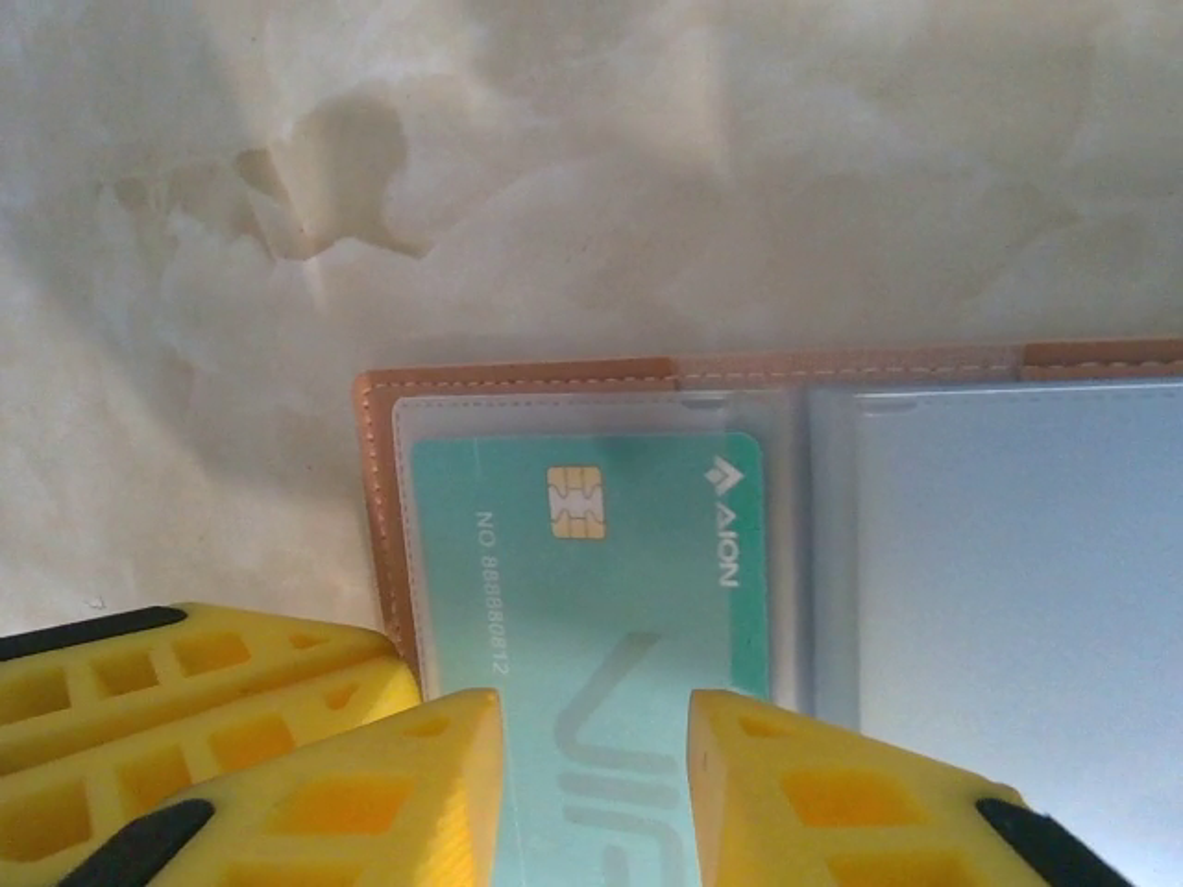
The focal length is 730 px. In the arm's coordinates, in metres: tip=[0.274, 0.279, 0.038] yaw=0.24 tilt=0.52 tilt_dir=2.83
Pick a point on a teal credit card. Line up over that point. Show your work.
Teal credit card: pixel (594, 564)
Where the gripper would land: (650, 663)
Offset right in the picture ~ -0.009 m
Offset up in the picture ~ 0.015 m
Picture right, in the arm's axes = (cos(yaw), sin(yaw)) = (cos(0.24), sin(0.24)) = (0.971, 0.238)
Picture up, in the arm's axes = (-sin(yaw), cos(yaw)) = (-0.238, 0.971)
Move = offset right * picture right + offset up * picture up = -0.009 * (0.971, 0.238) + 0.015 * (-0.238, 0.971) = (-0.012, 0.012) m
Target = tip + move = (0.274, 0.279) + (-0.012, 0.012) = (0.262, 0.291) m
Length of the move = sqrt((-0.012)**2 + 0.012**2) = 0.017 m
Lined up already (within 0.02 m)? 0.017 < 0.02, so yes
